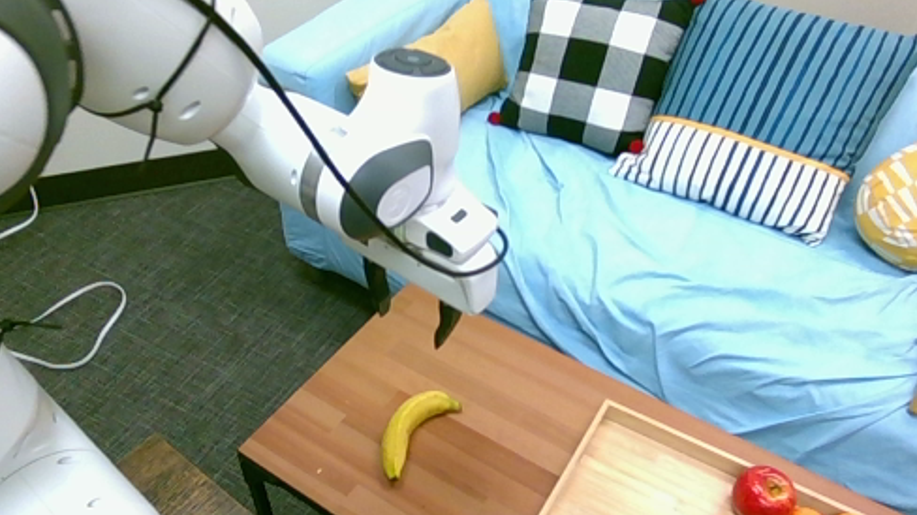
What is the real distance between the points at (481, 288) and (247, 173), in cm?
26.2
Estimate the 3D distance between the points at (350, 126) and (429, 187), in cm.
9.0
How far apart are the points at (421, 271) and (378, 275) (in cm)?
8.9
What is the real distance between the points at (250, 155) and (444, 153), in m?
0.18
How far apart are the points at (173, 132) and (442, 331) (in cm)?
48.7
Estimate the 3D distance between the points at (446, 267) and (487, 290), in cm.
5.0
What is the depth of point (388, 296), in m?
0.93
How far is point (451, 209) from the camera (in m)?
0.76
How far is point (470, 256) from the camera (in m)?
0.76
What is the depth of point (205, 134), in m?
0.46
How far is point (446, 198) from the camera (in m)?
0.75
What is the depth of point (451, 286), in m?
0.81
